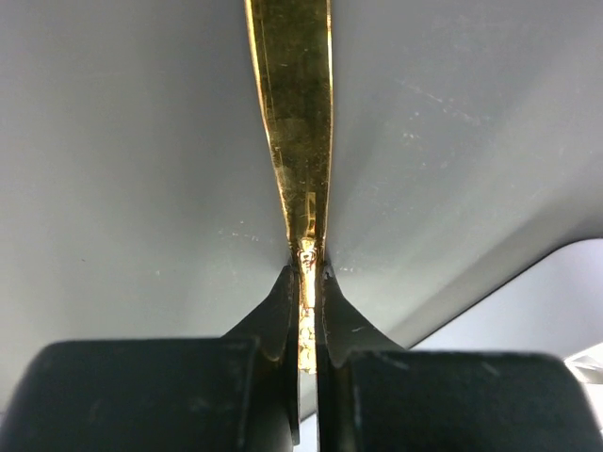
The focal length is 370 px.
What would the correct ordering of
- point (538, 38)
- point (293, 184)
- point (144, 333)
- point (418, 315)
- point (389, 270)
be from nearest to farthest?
1. point (538, 38)
2. point (293, 184)
3. point (389, 270)
4. point (418, 315)
5. point (144, 333)

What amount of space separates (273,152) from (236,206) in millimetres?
28

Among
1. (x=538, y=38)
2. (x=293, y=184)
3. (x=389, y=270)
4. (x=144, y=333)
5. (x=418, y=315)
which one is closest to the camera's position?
(x=538, y=38)

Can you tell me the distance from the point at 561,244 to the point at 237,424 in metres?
0.141

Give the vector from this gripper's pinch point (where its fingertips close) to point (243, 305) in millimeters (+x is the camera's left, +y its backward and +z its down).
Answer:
(30, -21, 17)

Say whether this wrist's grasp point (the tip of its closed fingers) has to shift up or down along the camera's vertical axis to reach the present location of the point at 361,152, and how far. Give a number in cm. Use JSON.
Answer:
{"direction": "up", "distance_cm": 4.1}

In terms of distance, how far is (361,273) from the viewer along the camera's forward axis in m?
0.149

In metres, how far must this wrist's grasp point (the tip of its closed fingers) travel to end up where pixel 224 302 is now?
0.046

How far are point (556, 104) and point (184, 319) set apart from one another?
173 millimetres

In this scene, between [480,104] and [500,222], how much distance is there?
0.048 metres

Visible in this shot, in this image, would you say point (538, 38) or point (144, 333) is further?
point (144, 333)

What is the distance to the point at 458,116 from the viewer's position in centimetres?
10.0

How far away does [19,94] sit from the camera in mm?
101

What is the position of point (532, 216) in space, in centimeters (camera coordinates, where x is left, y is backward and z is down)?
(-7.7, -12.4, -0.4)

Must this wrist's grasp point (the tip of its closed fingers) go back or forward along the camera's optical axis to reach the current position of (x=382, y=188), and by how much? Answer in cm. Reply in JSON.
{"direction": "back", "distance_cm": 3.1}

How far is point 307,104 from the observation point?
97 mm

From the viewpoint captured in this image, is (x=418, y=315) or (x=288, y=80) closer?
(x=288, y=80)

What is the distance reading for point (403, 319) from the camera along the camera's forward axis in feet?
0.564

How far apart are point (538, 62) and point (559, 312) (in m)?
0.087

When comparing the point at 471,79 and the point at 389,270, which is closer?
the point at 471,79

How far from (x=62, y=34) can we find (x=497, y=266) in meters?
0.157

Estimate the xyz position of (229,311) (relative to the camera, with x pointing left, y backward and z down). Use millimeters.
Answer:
(37, -175, 40)

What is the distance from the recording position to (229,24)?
0.086 metres

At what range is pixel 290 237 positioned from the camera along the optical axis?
134 mm

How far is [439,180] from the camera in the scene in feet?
0.378

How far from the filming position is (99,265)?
0.506 ft

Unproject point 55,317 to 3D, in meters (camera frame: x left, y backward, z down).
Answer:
(0.130, -0.189, 0.047)
